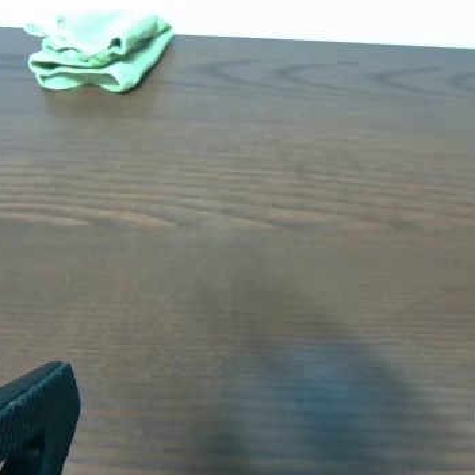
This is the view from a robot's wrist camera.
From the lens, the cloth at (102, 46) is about 42.8 centimeters away.
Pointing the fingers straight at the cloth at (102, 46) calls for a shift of 17.0 centimeters left and 4.7 centimeters up.
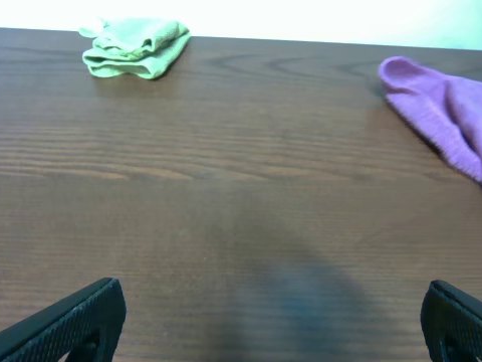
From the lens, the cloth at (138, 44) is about 42.8 centimeters away.
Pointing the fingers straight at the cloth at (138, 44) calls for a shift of 17.6 centimeters left and 4.6 centimeters up.
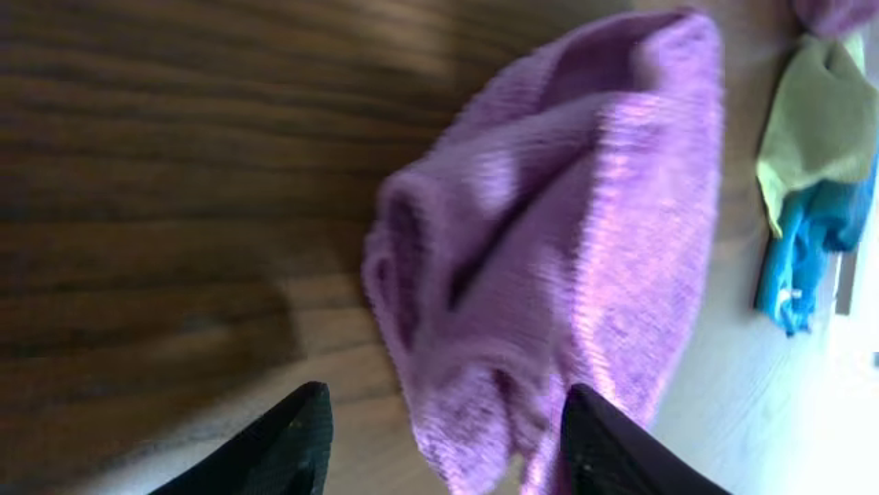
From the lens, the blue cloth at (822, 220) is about 38.9 centimeters away.
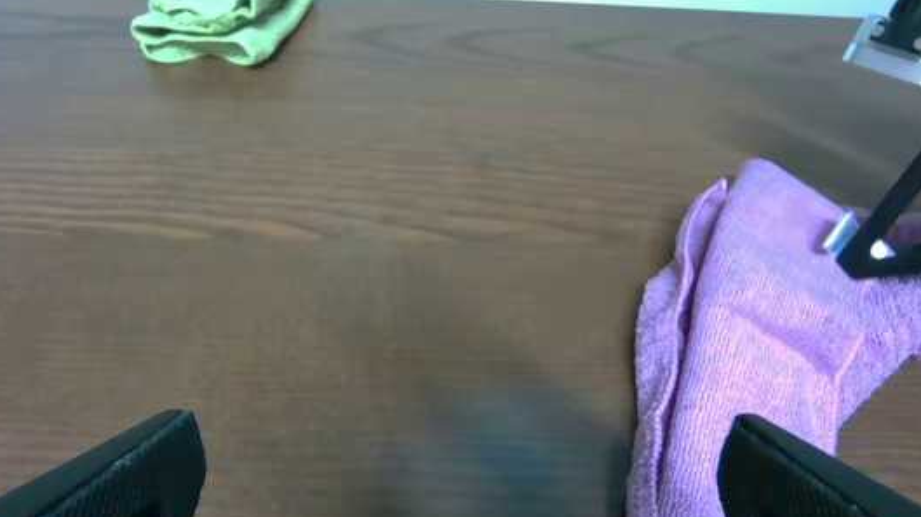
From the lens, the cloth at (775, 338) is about 26.0 centimeters away.
